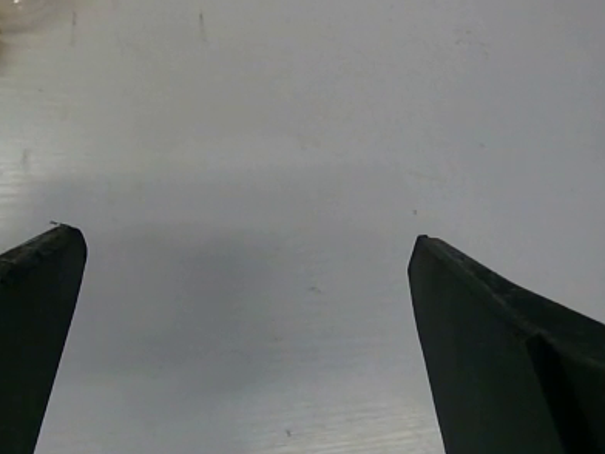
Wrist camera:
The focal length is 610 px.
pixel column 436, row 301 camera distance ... 5 inches.
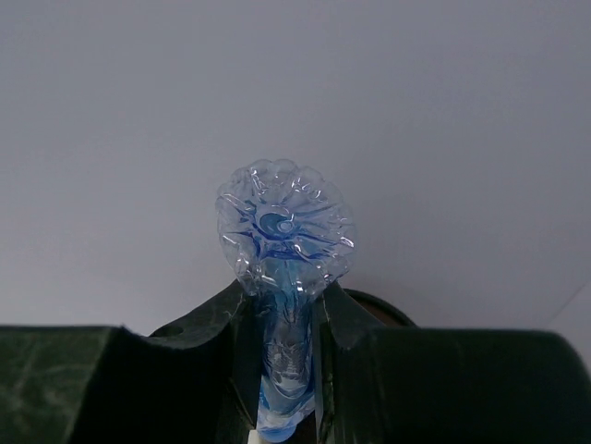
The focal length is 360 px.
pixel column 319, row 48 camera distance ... 11 inches.
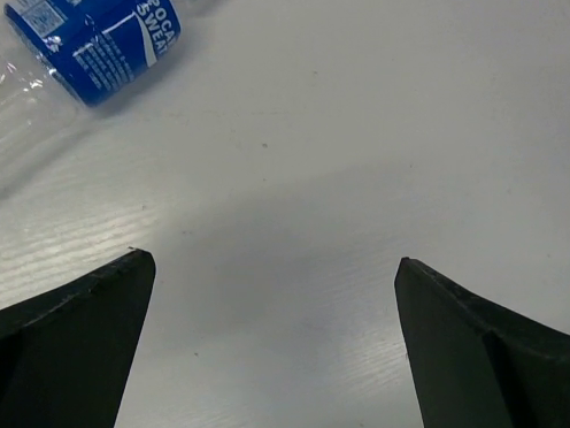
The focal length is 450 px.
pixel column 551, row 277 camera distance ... 14 inches.
